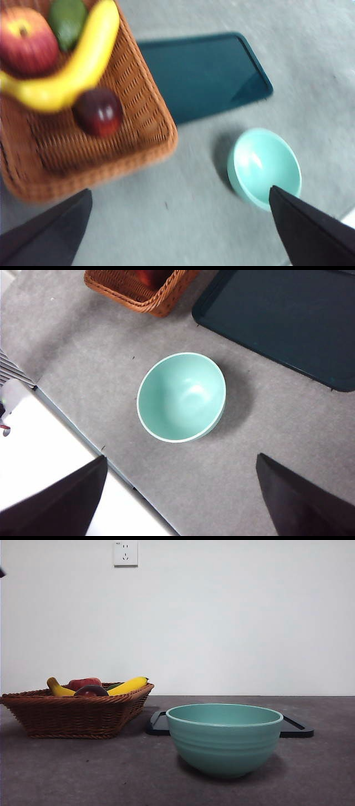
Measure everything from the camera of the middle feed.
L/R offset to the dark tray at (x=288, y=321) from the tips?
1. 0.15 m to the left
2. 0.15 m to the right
2. 0.15 m to the right
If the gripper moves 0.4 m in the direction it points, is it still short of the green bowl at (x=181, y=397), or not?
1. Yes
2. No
2. No
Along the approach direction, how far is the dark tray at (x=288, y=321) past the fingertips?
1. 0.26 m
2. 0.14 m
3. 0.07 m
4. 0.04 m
1. 0.26 m
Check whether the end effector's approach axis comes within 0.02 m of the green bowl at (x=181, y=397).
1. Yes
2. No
2. No
